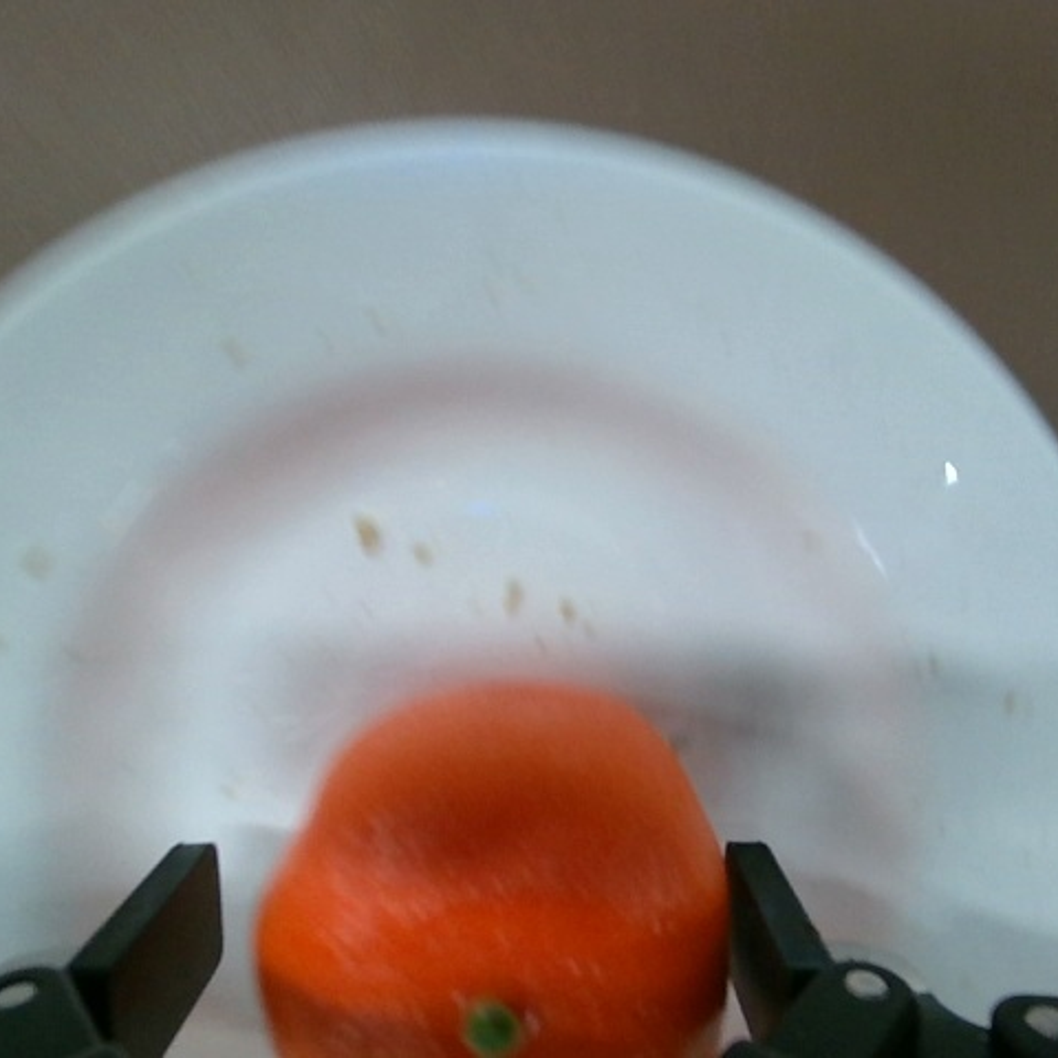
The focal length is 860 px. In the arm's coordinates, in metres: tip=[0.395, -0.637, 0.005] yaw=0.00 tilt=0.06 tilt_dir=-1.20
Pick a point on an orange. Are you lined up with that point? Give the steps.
Orange: at (488, 849)
Spot straight below the gripper: (473, 861)
Gap right in the picture ≈ 0.005 m
Gap up in the picture ≈ 0.025 m
Picture right, in the arm's axes = (cos(yaw), sin(yaw)) = (cos(0.00), sin(0.00)) = (1.000, 0.000)
Picture up, in the arm's axes = (-sin(yaw), cos(yaw)) = (0.000, 1.000)
Move = gap right × picture right + gap up × picture up = 0.005 × (1.000, 0.000) + 0.025 × (0.000, 1.000) = (0.005, 0.025) m
Goal = tip + move = (0.395, -0.637) + (0.005, 0.025) = (0.400, -0.612) m
Distance to move = √(0.005² + 0.025²) = 0.025 m
Lined up (within 0.02 m)? 0.025 ≥ 0.02, so no
